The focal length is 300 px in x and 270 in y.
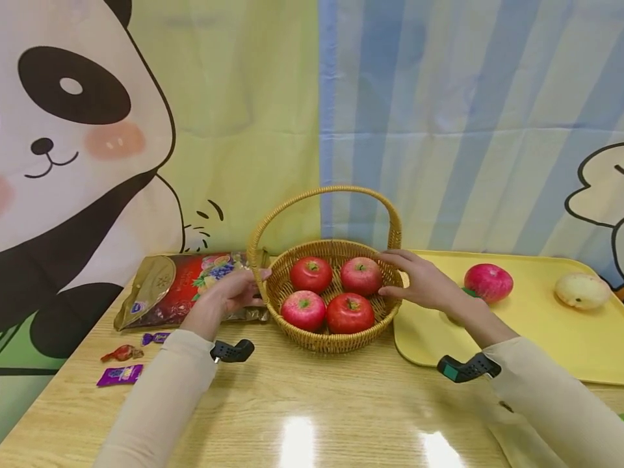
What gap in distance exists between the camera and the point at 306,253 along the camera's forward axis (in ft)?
2.131

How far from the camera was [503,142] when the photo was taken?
546mm

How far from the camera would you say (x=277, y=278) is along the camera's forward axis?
0.604 metres

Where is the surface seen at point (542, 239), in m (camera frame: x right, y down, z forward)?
(0.498, 0.014, 0.657)

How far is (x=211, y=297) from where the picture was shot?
47.5 centimetres

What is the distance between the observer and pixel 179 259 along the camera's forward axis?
2.205ft

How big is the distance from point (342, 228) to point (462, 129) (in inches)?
11.75

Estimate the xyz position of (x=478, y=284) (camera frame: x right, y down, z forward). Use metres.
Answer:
(0.308, 0.105, 0.563)

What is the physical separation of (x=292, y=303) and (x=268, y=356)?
0.345 feet

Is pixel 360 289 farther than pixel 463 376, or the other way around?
pixel 360 289

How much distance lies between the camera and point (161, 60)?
470 millimetres

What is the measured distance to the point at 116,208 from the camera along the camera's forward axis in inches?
23.51

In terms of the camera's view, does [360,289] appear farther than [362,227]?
No

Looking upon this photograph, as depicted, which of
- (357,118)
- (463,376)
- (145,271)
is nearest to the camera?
(463,376)

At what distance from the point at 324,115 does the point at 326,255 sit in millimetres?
312

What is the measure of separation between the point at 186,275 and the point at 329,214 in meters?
0.327

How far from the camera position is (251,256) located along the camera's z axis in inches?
17.62

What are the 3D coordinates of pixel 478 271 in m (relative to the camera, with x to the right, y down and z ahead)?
(0.320, 0.080, 0.584)

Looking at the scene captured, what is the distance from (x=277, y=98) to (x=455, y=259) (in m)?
0.503

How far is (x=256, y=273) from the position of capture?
466 mm

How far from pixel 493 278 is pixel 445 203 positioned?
18.4 cm

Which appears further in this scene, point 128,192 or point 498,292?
point 128,192

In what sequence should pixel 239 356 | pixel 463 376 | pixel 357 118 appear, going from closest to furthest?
pixel 463 376
pixel 239 356
pixel 357 118
